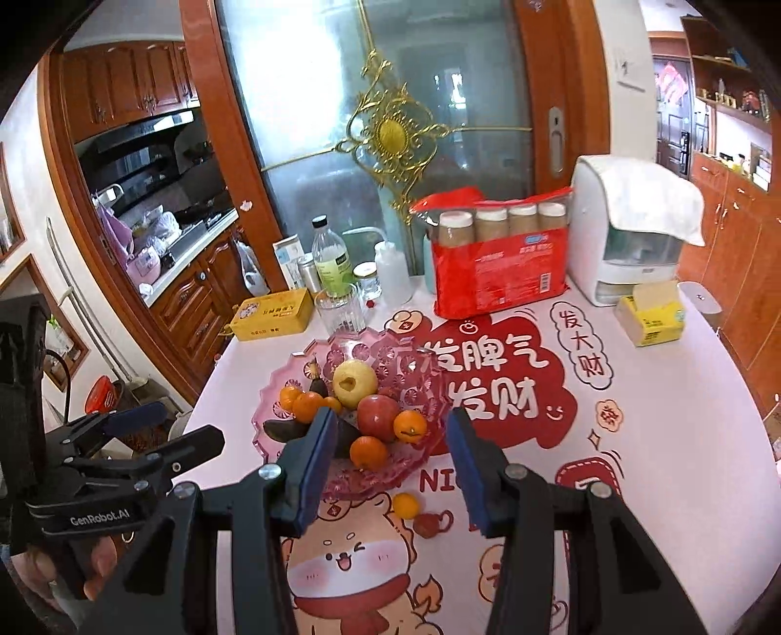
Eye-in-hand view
How far into the scene is the orange @ (367, 451), counting from the camera? A rough figure will do.

336 mm

Do you know how wide the orange @ (367, 451) is? A rough figure will do.

47 mm

What is the distance between the camera and the wrinkled red apple @ (378, 411)? A rough figure will do.

365 mm

